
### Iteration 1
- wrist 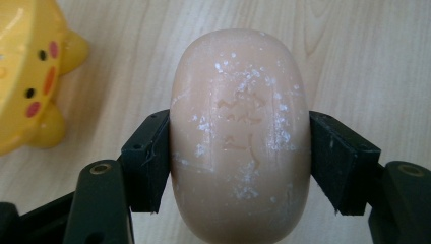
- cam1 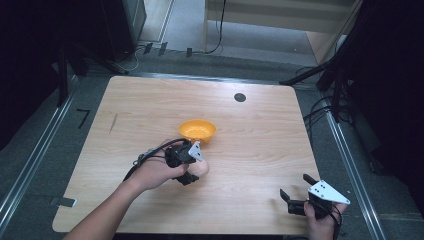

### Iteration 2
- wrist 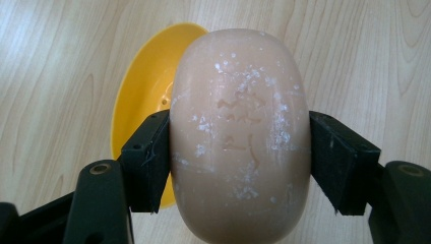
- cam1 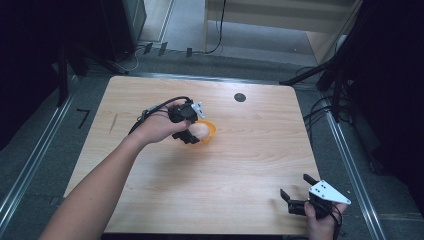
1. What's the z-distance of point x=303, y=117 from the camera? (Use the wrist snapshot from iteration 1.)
Looks like 7.4 cm.
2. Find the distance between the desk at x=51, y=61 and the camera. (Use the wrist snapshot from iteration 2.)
It's roughly 21.9 cm from the lens.
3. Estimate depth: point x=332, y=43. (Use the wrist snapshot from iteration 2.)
Around 20.6 cm.
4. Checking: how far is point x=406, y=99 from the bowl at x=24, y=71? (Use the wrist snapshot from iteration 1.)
approx 23.3 cm
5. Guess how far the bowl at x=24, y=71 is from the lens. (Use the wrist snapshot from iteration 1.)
That's 10.8 cm.
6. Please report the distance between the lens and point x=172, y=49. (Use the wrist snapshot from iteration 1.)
I'd say 16.4 cm.
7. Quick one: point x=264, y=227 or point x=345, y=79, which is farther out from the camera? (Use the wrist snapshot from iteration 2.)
I think point x=345, y=79.
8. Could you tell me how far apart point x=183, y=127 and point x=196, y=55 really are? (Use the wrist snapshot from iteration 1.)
About 2.7 cm.
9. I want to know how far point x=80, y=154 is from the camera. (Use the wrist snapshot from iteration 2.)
It's 20.5 cm away.
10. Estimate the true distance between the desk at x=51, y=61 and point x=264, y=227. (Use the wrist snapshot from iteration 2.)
Close to 25.1 cm.
